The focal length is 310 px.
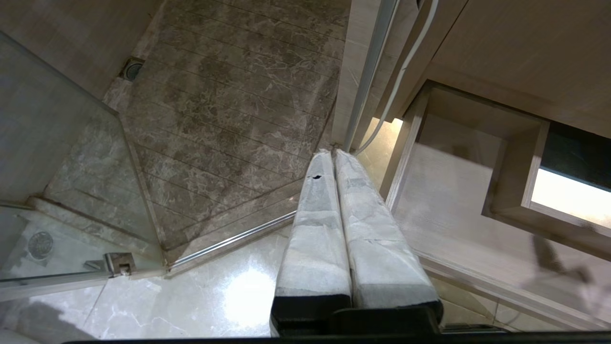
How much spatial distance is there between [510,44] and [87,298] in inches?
47.74

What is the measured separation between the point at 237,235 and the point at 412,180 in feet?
1.750

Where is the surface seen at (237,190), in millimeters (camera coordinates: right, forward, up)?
(-213, 984, -48)

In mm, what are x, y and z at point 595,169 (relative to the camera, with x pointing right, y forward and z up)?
(781, 825, 14)

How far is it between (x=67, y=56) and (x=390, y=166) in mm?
967

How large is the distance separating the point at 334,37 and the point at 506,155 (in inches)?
27.83

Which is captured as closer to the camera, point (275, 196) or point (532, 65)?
point (532, 65)

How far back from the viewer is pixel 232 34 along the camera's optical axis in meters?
1.125

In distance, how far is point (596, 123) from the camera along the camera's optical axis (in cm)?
58.7

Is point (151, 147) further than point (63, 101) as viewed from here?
Yes

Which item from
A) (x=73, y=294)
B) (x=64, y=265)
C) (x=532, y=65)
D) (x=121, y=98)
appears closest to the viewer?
(x=532, y=65)

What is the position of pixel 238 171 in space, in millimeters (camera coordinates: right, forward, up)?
(-213, 997, 13)

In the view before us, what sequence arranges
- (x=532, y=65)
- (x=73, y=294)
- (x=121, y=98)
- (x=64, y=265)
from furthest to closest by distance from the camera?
1. (x=121, y=98)
2. (x=73, y=294)
3. (x=64, y=265)
4. (x=532, y=65)

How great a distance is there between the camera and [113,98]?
1052 mm

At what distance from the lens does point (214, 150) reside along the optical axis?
1.011 m

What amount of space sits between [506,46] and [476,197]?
398mm

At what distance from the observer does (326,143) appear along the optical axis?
1.038 m

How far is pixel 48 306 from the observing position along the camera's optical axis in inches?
35.95

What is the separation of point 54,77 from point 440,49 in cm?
87.8

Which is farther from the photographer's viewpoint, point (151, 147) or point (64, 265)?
point (151, 147)

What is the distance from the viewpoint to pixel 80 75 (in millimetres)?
954

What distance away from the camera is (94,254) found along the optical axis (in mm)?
668

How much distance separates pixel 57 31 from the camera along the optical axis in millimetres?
850
